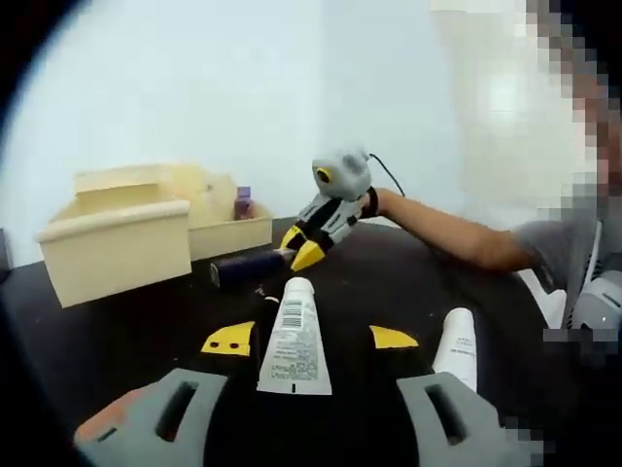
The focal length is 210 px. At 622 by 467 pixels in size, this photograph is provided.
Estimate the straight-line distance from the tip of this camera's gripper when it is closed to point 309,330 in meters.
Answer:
0.023

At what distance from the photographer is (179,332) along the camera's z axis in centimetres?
12.9

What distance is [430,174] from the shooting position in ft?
1.728

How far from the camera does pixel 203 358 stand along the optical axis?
65 millimetres

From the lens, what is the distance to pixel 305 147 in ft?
2.316

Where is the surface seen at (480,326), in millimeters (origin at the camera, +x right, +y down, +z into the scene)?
(165, 91, 139)

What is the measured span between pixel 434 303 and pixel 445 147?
0.500 metres

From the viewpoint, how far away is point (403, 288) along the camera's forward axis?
233mm

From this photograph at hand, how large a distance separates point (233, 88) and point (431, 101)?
586 millimetres

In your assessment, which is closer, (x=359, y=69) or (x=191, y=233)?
(x=191, y=233)

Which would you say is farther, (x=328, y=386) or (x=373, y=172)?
(x=373, y=172)

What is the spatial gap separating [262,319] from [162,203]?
0.125 meters

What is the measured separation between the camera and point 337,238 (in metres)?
0.280

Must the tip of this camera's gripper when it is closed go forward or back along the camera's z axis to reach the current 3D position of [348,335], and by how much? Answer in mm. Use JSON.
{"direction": "forward", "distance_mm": 28}

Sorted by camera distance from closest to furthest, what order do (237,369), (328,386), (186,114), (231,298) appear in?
(237,369) → (328,386) → (231,298) → (186,114)

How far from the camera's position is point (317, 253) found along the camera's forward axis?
0.893 feet

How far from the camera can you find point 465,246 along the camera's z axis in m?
0.279

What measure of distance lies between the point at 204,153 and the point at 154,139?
0.472 feet

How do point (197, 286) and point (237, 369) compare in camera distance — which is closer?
point (237, 369)

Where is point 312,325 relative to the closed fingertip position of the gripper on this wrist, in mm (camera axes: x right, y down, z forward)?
(1, 17, 19)

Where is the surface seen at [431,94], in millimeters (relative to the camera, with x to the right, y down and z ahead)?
(363, -431, 452)

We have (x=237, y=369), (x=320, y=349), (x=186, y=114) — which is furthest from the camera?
(x=186, y=114)

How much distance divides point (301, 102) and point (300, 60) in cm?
19.0

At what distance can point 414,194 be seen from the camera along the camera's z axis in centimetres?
56.9

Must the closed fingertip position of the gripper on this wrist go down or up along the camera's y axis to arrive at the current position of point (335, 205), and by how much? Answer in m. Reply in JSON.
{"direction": "up", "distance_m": 0.095}

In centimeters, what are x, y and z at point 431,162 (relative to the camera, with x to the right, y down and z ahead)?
(34.5, -21.1, 51.7)

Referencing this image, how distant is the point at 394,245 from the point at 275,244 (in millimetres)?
249
